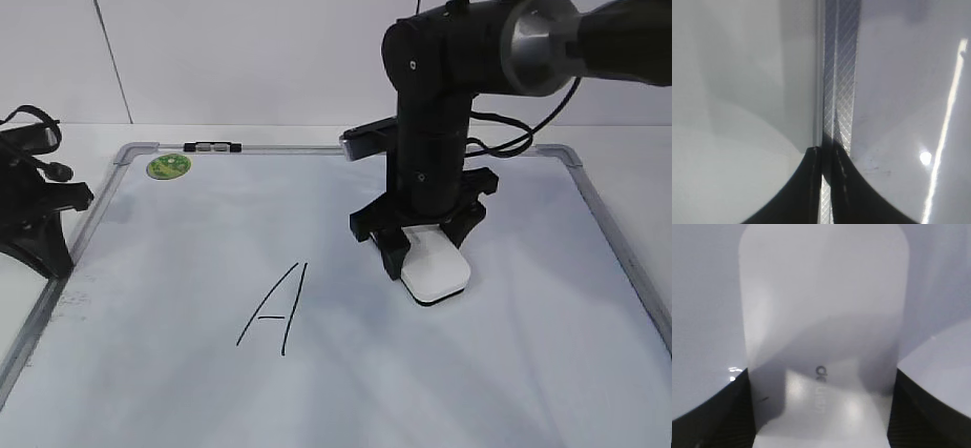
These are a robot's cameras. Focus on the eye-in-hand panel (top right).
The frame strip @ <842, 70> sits 5 cm from the gripper's fingertips.
